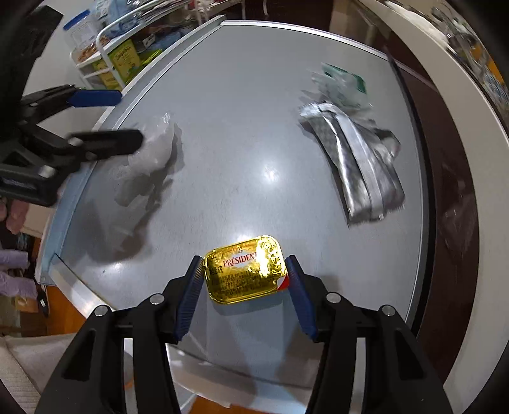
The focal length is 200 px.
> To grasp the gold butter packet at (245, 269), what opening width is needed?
Width-wise, the gold butter packet at (245, 269) comes in at 0.048 m.
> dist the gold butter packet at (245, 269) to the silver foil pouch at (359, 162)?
The vector from the gold butter packet at (245, 269) to the silver foil pouch at (359, 162) has a length of 0.116 m.
